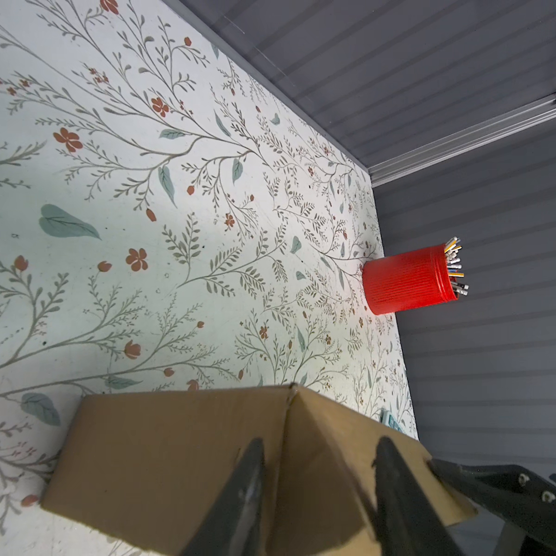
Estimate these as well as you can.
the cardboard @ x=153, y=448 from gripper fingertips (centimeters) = 8.4
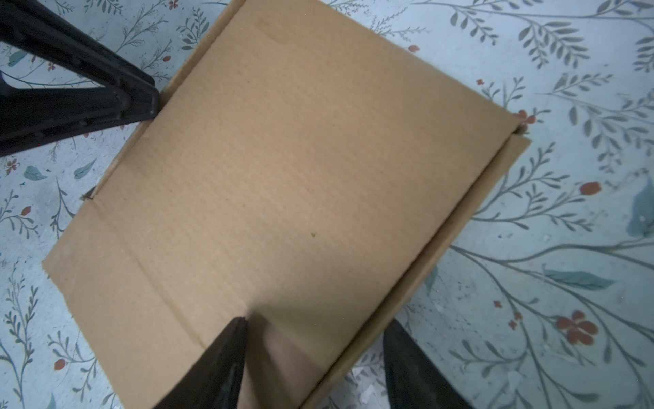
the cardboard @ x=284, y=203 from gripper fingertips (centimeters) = 5.0
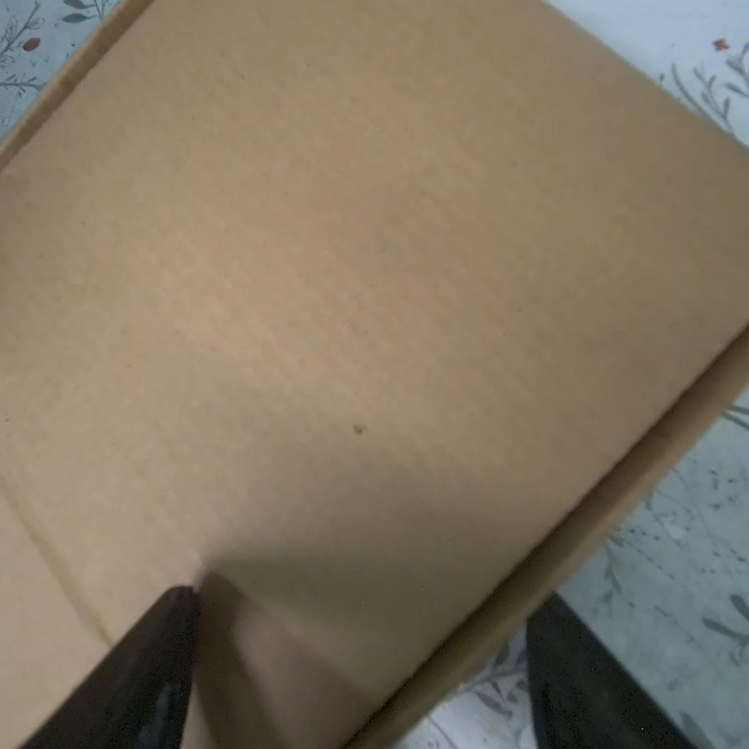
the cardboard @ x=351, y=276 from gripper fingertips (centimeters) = 6.2
